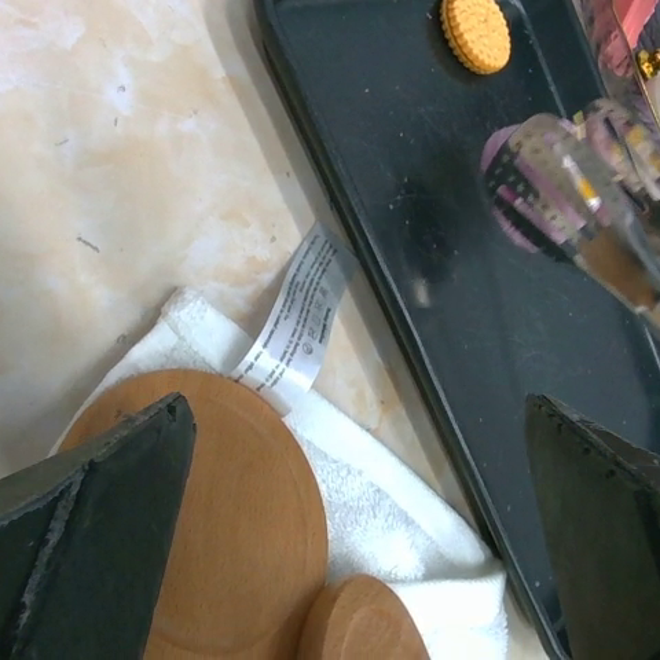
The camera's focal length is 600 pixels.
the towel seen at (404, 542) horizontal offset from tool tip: right by 1.9 cm
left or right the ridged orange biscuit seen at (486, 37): right
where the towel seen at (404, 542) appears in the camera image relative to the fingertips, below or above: below
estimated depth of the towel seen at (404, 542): 22.6 cm
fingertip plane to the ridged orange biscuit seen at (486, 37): 24.2 cm
